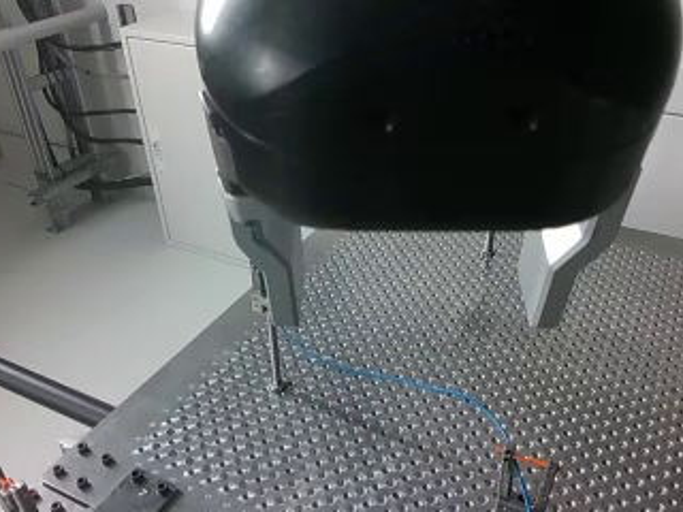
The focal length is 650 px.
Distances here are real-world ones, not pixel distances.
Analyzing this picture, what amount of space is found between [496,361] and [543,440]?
0.12m

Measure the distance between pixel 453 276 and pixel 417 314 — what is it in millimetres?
101

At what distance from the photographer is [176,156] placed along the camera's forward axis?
2.02 meters

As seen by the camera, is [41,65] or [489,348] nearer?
[489,348]

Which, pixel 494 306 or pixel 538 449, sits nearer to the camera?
pixel 538 449

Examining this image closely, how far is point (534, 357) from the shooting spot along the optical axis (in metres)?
0.72

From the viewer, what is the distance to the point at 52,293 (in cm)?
204.2

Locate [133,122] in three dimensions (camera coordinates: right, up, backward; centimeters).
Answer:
(-73.5, 47.1, -234.2)

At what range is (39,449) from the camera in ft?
5.15

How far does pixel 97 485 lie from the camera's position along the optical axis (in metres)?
0.59

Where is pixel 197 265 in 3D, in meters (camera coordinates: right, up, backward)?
(-0.473, -0.032, -2.151)

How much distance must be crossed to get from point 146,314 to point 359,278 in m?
1.23

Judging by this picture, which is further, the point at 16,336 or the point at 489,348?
the point at 16,336

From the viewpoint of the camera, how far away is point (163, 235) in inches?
91.09

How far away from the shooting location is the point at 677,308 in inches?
31.26

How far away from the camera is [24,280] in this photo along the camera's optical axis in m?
2.10

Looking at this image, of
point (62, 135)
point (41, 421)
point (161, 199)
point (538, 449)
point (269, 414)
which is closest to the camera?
point (538, 449)

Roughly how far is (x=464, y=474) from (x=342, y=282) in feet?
1.09

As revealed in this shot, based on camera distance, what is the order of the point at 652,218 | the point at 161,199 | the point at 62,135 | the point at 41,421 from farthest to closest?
the point at 62,135 > the point at 161,199 > the point at 41,421 > the point at 652,218

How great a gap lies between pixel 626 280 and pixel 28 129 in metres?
1.97

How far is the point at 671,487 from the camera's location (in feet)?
1.88

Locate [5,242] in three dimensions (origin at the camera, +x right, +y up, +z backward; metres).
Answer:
(-1.163, 0.047, -2.303)

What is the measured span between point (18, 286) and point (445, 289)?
167.9 centimetres
